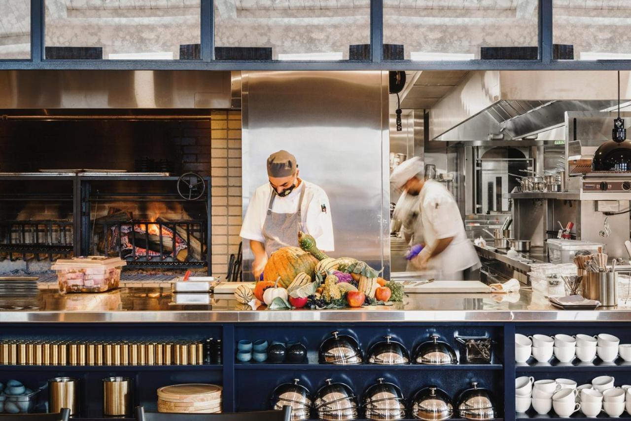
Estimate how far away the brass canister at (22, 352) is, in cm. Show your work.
Edges: (21, 342), (22, 365)
True size: about 11.5 cm
Size in the image = sqrt((22 - 21)^2 + (365 - 342)^2) = 23 px
Focal length: about 610 px
Distance from the camera = focal length * true size / size in the image = 610 * 11.5 / 23 = 305.0 cm
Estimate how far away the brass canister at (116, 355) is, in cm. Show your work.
Edges: (116, 343), (116, 365)
True size: about 10.9 cm
Size in the image = 365 - 343 = 22 px
Distance from the camera = focal length * true size / size in the image = 610 * 10.9 / 22 = 302.2 cm
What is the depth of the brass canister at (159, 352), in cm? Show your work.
Edges: (159, 343), (159, 365)
True size: about 10.9 cm
Size in the image = 365 - 343 = 22 px
Distance from the camera = focal length * true size / size in the image = 610 * 10.9 / 22 = 302.2 cm
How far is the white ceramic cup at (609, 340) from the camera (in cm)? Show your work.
Edges: (596, 339), (619, 340)
True size: about 11.2 cm
Size in the image = sqrt((619 - 596)^2 + (340 - 339)^2) = 23 px
Distance from the camera = focal length * true size / size in the image = 610 * 11.2 / 23 = 297.0 cm
